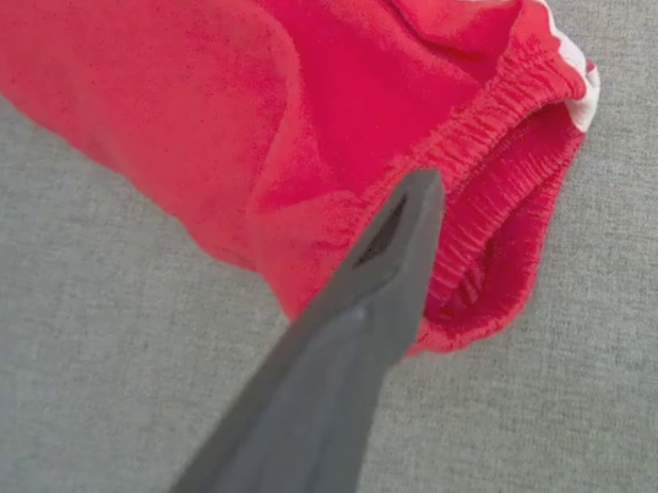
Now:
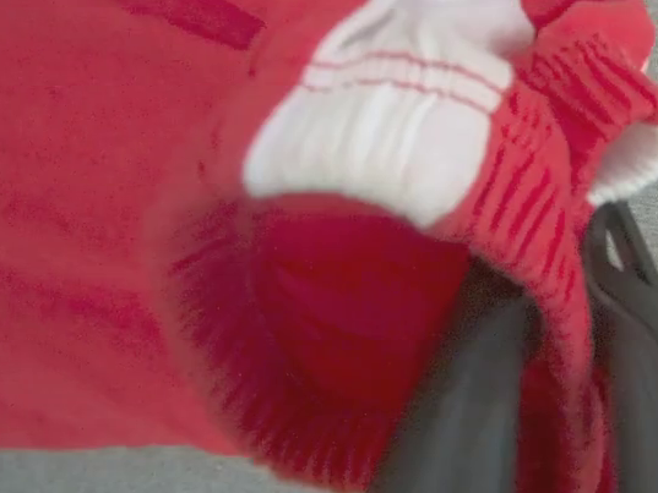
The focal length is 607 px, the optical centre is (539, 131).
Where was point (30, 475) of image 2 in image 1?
out of view
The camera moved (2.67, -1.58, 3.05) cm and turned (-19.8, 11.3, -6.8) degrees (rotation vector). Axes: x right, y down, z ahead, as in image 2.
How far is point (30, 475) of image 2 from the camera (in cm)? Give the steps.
In image 1: out of view, so can't triangulate
Depth by eye ~ 15.9 cm
